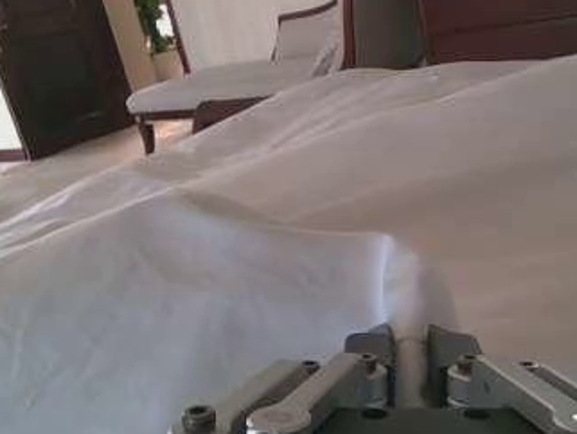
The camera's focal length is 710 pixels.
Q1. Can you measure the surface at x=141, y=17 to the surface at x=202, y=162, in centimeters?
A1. 484.9cm

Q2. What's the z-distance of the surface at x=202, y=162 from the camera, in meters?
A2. 1.240m

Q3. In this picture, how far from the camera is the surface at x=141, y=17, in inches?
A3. 225.8in

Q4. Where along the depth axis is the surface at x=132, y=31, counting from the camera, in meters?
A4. 5.538m

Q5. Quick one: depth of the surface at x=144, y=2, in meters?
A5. 5.849m

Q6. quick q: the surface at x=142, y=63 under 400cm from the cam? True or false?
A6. false

